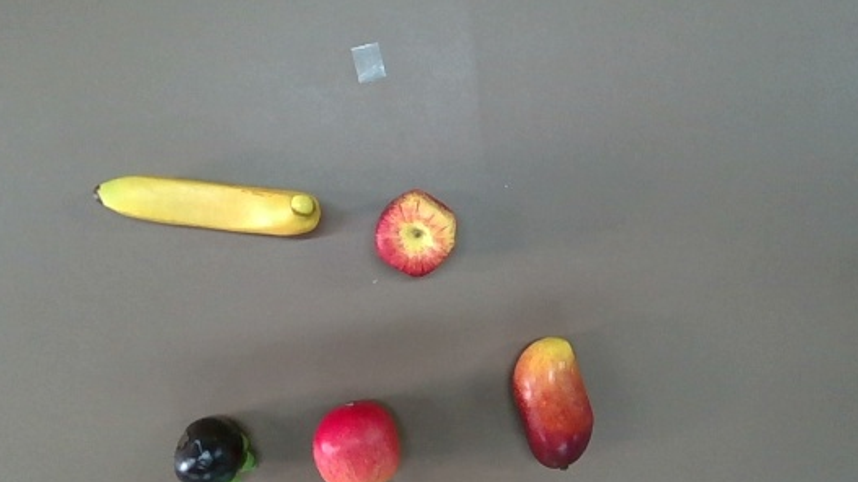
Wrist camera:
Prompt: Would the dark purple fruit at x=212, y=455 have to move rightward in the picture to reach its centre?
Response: yes

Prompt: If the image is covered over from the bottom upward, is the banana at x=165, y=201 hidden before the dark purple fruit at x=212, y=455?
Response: no

